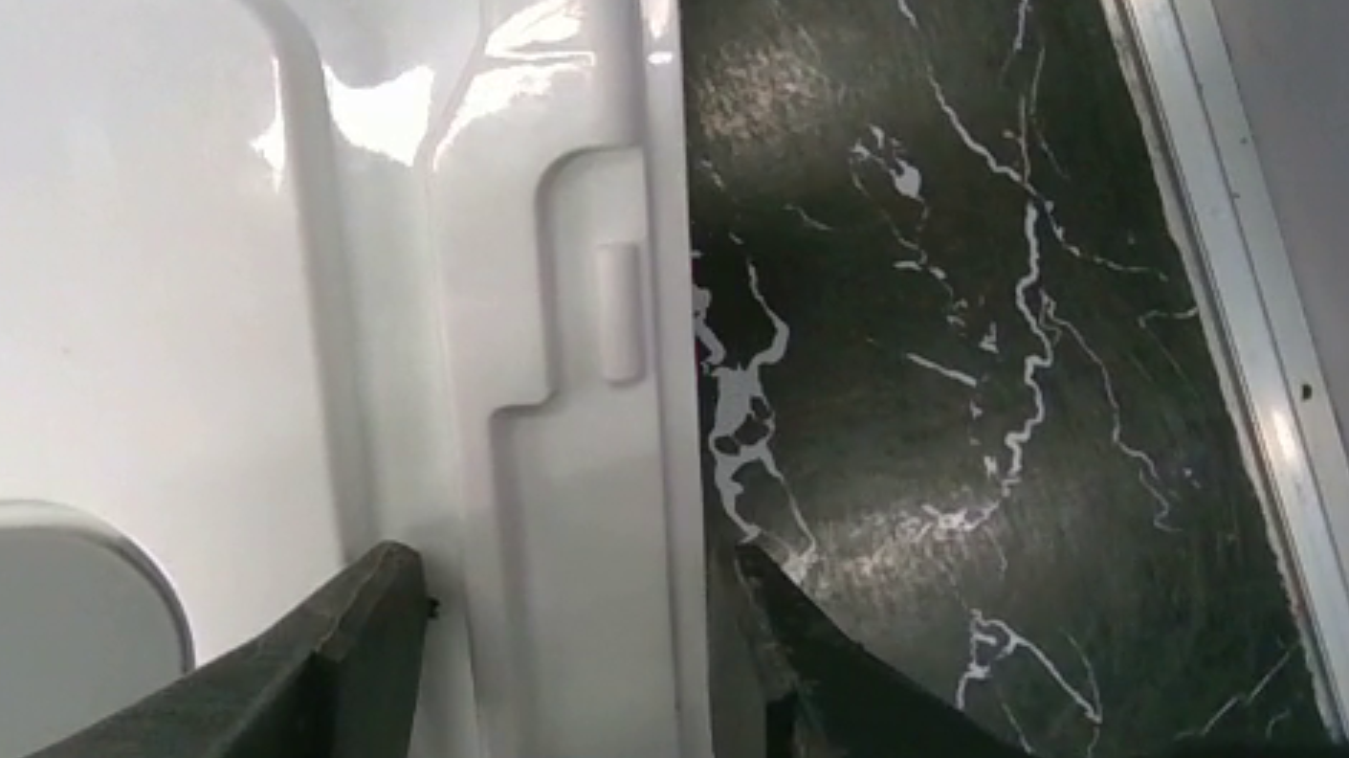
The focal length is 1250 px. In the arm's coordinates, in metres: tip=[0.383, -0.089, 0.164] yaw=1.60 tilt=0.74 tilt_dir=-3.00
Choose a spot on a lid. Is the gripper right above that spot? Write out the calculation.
Lid: pixel (50, 167)
Where the gripper would land: (556, 570)
Error right in the image ≈ -0.058 m
Error up in the image ≈ 0.047 m
Image right, in the arm's axes = (cos(yaw), sin(yaw)) = (cos(1.60), sin(1.60)) = (-0.029, 1.000)
Image up, in the arm's axes = (-sin(yaw), cos(yaw)) = (-1.000, -0.029)
Move = error right · image right + error up · image up = -0.058 · (-0.029, 1.000) + 0.047 · (-1.000, -0.029) = (-0.045, -0.059) m
Target = tip + move = (0.383, -0.089) + (-0.045, -0.059) = (0.338, -0.148) m
Length of the move = √((-0.045)² + (-0.059)²) = 0.074 m
Lined up (within 0.02 m)? 0.074 ≥ 0.02, so no
